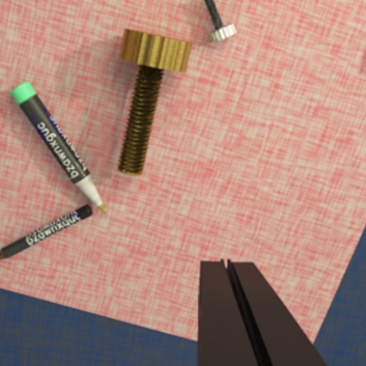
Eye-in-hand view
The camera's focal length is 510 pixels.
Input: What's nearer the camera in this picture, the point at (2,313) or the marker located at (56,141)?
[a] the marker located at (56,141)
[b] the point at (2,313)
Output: [a]
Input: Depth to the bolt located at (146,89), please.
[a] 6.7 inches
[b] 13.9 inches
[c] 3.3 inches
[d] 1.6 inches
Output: [b]
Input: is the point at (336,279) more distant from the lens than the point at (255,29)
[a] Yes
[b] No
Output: [a]
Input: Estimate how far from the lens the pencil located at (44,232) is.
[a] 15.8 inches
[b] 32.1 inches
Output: [a]
